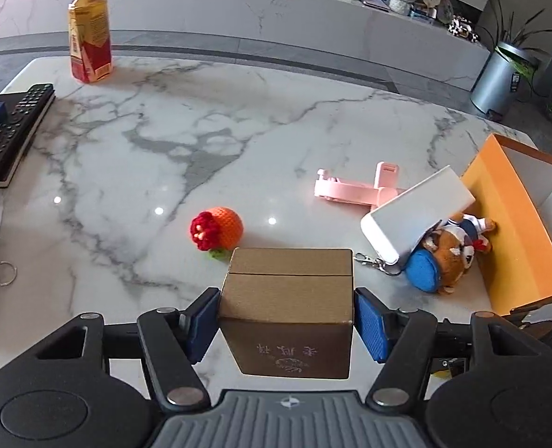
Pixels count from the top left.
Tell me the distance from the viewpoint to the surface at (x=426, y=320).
It's 9 cm away.

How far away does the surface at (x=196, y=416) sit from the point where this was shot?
Somewhere near 6 cm.

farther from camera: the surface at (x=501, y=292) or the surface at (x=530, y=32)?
The surface at (x=530, y=32) is more distant.

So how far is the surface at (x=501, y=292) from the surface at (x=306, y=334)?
Close to 34 cm.

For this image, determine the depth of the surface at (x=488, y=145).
The surface at (x=488, y=145) sits about 39 cm away.

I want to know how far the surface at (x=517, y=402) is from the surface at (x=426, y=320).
4 cm or so.

